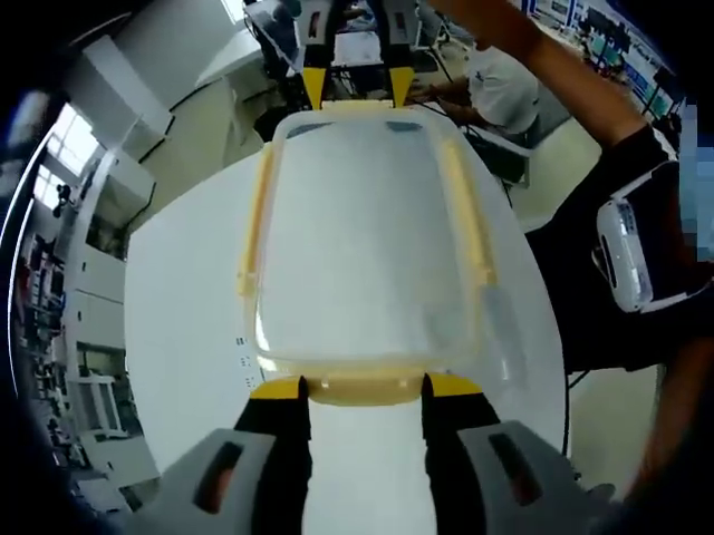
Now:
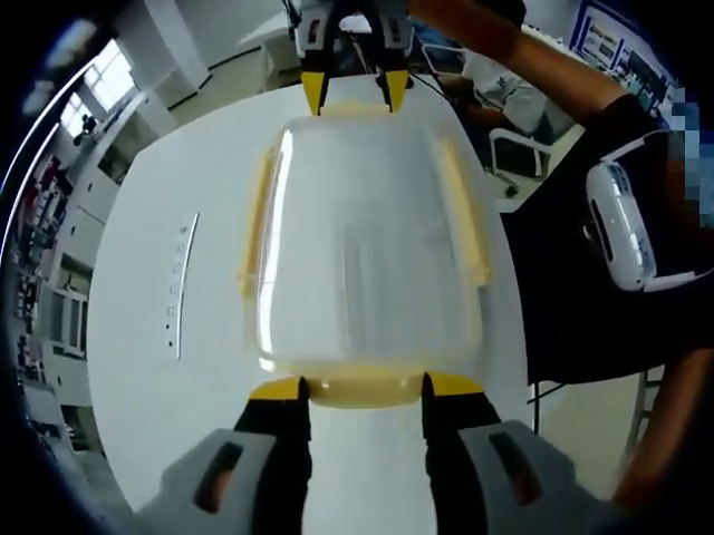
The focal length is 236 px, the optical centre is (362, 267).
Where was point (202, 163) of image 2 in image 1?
[223, 254]
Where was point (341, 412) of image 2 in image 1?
hidden
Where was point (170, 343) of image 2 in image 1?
hidden
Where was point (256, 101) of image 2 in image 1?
[255, 165]
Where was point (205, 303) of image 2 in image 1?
hidden
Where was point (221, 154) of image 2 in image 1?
[244, 242]
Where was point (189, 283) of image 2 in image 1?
hidden
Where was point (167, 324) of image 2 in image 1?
hidden
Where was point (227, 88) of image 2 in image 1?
[194, 128]
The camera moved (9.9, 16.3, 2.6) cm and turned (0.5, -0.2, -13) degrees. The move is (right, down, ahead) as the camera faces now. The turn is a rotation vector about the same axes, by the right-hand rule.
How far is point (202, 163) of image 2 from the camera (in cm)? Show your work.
Same point in image 1: (223, 254)
Lens distortion: too large to triangulate
Depth ≈ 44.0 cm
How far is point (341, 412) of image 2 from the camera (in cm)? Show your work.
Same point in image 1: hidden, so can't triangulate
Depth ≈ 26.4 cm
